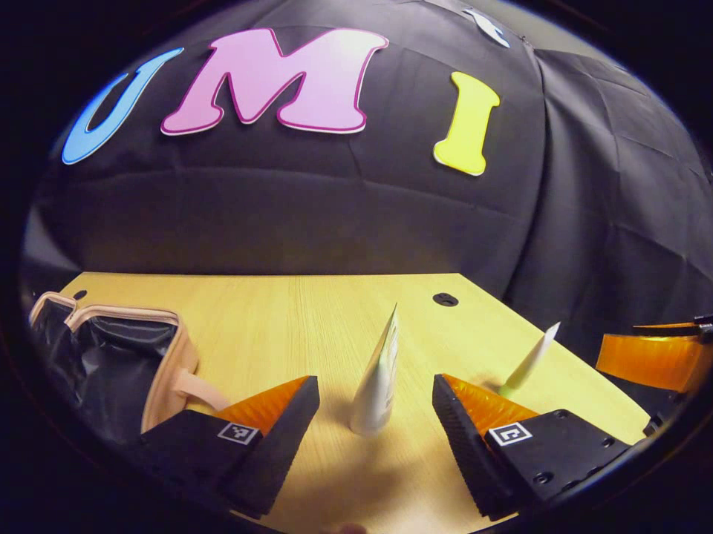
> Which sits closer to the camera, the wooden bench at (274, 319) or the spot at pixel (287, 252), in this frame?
wooden bench at (274, 319)
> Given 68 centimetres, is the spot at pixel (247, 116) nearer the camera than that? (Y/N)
Y
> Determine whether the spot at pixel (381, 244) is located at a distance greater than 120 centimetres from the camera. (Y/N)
N
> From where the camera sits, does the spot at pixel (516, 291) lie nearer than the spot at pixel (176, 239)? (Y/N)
N
